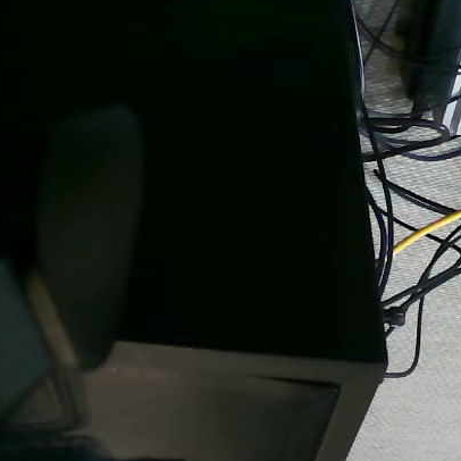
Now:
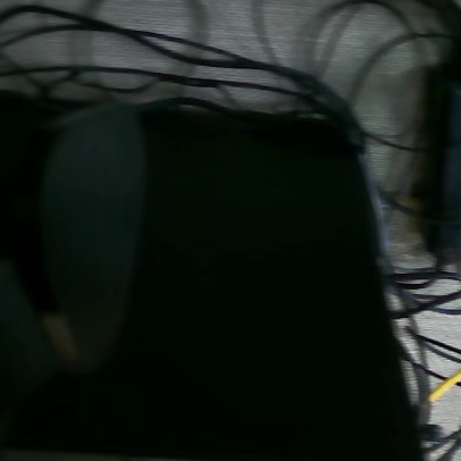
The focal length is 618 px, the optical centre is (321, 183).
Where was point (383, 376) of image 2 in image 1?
[348, 260]
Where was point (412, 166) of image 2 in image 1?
[401, 0]
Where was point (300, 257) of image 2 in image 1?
[266, 104]
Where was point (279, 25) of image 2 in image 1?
out of view
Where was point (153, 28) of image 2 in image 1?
out of view
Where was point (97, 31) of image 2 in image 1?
out of view
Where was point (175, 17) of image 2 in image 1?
out of view
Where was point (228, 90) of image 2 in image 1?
out of view
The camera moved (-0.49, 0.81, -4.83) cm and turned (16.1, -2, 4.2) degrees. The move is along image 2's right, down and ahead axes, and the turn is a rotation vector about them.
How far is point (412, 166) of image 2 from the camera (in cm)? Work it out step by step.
In image 1: (401, 0)
Lens distortion: small
Corrected for the turn = (401, 0) rotated by (-16.1, 2, -4.2) degrees = (412, 172)
Parallax in y = 172 − 166 = 6 px, too small to triangulate
Estimated depth ≈ 69.1 cm
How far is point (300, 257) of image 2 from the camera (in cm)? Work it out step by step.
In image 1: (266, 104)
Lens distortion: small
Corrected for the turn = (266, 104) rotated by (-16.1, 2, -4.2) degrees = (288, 282)
Parallax in y = 282 − 257 = 25 px
Pixels from centre = 282 − 183 = 99 px
Depth = (focal length × move down − pixels from centre × move ahead) ÷ parallax = (618 × 0.81 − 99 × (-4.83)) ÷ 25 = (500.58 − (-478.17)) ÷ 25 = 978.75 ÷ 25 = 39.1 cm
